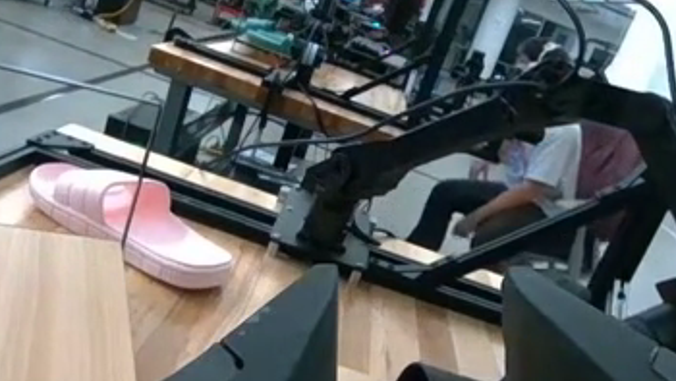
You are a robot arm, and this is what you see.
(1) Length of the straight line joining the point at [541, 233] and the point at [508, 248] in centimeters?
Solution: 4.5 cm
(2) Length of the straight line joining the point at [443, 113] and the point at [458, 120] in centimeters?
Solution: 7.0 cm
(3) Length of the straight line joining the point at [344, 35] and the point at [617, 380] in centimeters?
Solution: 244.4 cm
